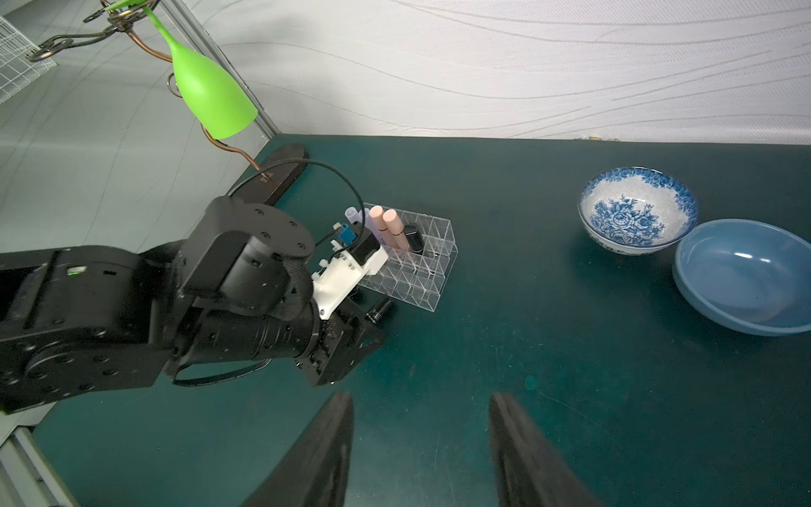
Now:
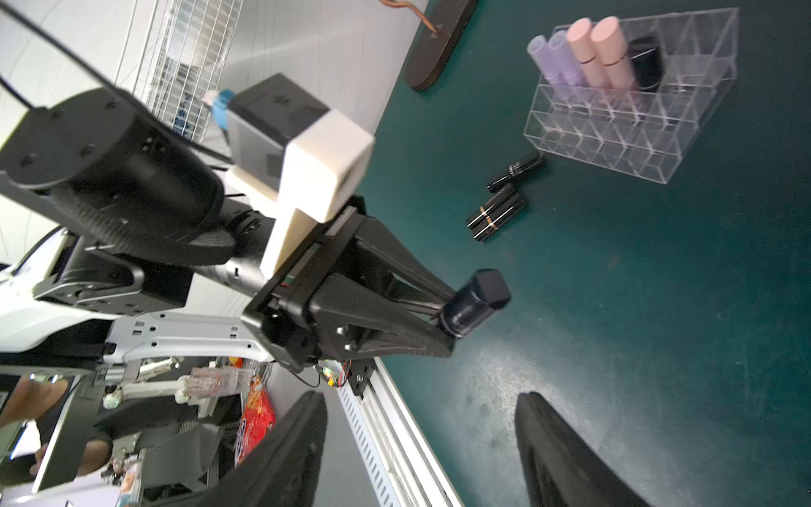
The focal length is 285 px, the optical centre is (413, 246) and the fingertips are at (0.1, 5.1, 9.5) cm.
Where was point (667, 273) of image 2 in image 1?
[442, 374]
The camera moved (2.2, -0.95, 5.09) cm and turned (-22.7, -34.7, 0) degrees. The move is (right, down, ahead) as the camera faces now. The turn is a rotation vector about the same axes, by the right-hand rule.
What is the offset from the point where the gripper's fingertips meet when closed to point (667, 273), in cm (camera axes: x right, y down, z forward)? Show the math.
Match in image 1: (442, 374)
Lens distortion: small, but non-square pixels can throw off triangulation
Depth: about 24.7 cm
Right of the camera: about 21.9 cm
Down from the camera: about 2.2 cm
Offset = (right, down, depth) - fingertips = (21.9, 2.2, 24.7) - (0.1, 5.1, 9.5) = (21.8, -2.9, 15.2) cm
Between the fingers? no
